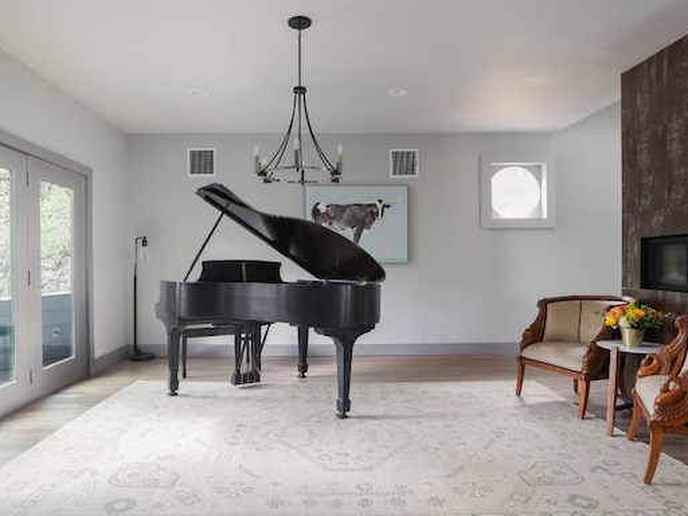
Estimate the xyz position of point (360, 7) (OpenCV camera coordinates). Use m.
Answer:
(0.09, -1.47, 2.69)

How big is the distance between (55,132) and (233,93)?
5.06 ft

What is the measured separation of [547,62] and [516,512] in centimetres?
312

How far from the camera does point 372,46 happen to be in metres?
3.16

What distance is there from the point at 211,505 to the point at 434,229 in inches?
161

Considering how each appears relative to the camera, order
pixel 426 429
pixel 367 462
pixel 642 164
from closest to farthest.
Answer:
pixel 367 462 → pixel 426 429 → pixel 642 164

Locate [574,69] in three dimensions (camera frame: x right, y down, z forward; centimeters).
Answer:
(179, -148, 370)

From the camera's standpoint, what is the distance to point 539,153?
5488mm

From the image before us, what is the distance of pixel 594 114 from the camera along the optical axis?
17.2ft

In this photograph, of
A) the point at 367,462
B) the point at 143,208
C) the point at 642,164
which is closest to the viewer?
the point at 367,462

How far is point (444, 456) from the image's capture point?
2.54 meters

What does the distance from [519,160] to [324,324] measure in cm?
368

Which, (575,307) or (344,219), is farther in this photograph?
(344,219)

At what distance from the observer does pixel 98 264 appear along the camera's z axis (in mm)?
4456

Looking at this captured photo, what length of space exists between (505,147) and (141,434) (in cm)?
483

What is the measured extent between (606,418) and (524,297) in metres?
2.49

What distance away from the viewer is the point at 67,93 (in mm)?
3835

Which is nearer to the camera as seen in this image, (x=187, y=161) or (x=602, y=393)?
(x=602, y=393)

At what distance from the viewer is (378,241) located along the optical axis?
527 cm

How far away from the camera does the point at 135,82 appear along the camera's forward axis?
3639 millimetres

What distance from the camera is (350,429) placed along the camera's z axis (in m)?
2.91

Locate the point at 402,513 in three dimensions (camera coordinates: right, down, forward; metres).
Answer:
(0.25, 1.10, 1.94)

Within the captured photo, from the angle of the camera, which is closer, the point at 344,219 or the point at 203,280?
the point at 203,280
